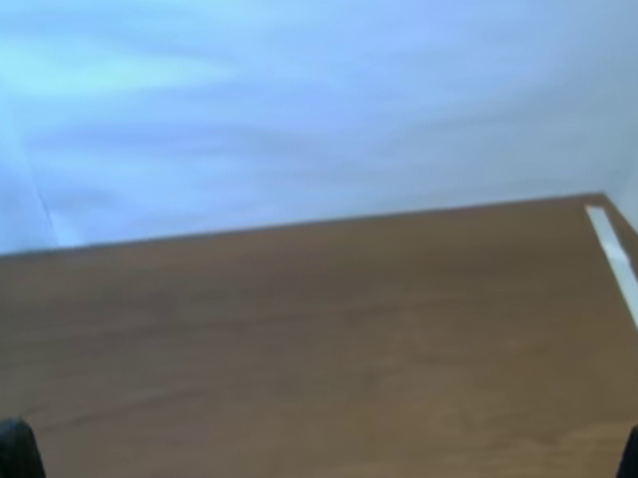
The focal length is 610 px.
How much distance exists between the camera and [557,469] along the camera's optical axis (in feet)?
1.872

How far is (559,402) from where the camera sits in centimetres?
62.8

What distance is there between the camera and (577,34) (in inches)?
29.03

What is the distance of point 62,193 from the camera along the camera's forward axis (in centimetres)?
78.0

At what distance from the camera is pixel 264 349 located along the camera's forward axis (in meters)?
0.687

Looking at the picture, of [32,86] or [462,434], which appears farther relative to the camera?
[32,86]

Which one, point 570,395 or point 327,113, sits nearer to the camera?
point 570,395

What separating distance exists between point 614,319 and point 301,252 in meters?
0.398

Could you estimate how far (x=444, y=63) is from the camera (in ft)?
2.417

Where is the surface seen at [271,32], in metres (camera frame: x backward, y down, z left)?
(-0.683, -0.228, 0.052)

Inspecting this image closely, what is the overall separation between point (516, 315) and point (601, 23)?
36.7cm

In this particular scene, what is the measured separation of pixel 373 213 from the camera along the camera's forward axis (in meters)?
0.879

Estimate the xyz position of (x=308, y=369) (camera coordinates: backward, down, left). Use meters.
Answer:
(-0.664, 0.144, 0.011)

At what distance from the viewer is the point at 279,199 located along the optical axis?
0.837 m

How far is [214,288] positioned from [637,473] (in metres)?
0.696

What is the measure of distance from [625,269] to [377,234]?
0.329 metres

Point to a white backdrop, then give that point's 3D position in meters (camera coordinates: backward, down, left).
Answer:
(292, 58), at (-0.706, -0.207, 0.030)

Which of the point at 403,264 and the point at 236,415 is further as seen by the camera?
the point at 403,264
